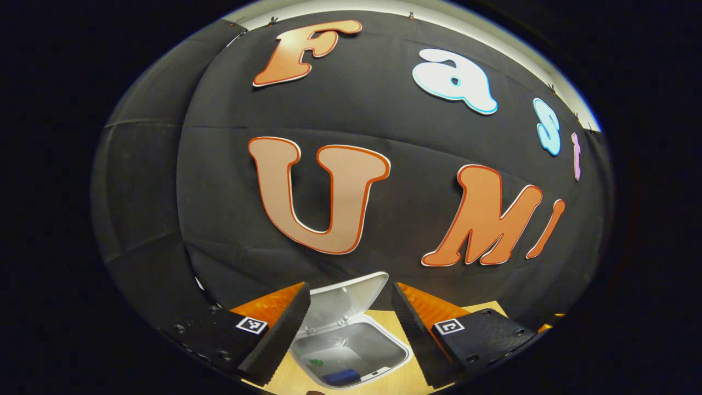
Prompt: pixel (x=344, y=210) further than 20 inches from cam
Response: No.

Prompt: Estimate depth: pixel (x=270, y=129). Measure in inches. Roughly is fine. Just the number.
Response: 14

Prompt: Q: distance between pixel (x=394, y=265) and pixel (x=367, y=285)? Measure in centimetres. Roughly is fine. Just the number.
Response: 18

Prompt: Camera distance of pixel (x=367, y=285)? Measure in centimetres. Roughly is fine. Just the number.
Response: 29

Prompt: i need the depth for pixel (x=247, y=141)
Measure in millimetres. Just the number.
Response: 371

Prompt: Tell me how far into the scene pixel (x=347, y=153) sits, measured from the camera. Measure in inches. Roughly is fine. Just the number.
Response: 13

